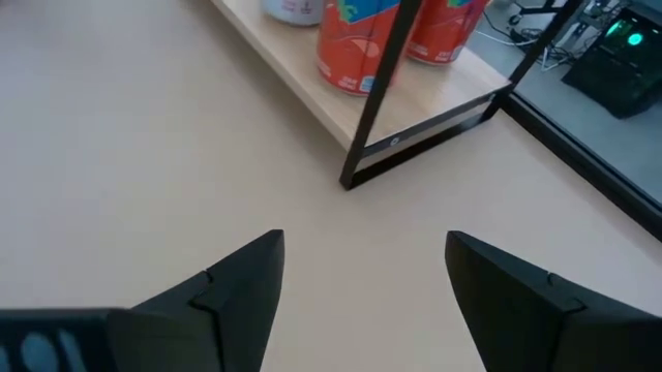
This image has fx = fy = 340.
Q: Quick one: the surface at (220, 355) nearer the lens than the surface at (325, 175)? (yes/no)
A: yes
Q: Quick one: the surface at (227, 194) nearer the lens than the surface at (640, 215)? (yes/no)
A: yes
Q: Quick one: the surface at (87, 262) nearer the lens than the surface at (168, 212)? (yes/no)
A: yes
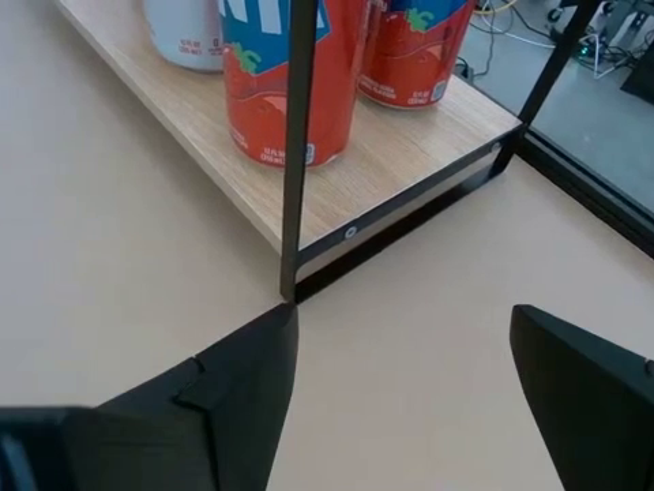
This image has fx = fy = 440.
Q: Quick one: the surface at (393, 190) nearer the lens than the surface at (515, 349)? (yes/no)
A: no
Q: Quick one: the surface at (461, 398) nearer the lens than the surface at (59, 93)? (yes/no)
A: yes
